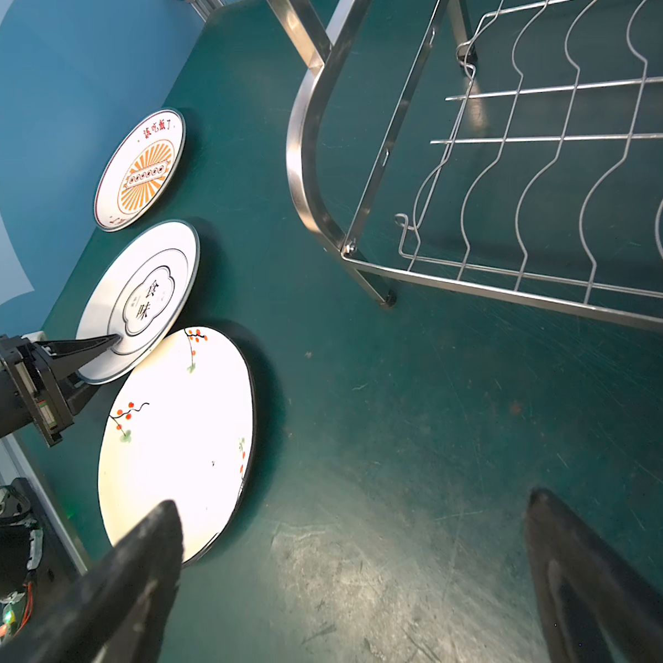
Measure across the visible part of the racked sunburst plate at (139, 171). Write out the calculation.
True size ≈ 19.9 cm
Edges: (104, 230), (175, 110)
Size in pixels = √((175 − 104)² + (230 − 110)²) = 139 px
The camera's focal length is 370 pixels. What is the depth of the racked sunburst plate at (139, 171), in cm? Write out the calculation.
Distance from the camera = focal length × true size ÷ size in pixels = 370 × 19.9 ÷ 139 = 53.0 cm
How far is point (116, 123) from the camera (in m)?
0.627
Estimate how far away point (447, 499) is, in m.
0.235
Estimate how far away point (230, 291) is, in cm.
40.0
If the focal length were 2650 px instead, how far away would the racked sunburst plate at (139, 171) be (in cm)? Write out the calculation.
Distance from the camera = focal length × true size ÷ size in pixels = 2650 × 19.9 ÷ 139 = 379.4 cm
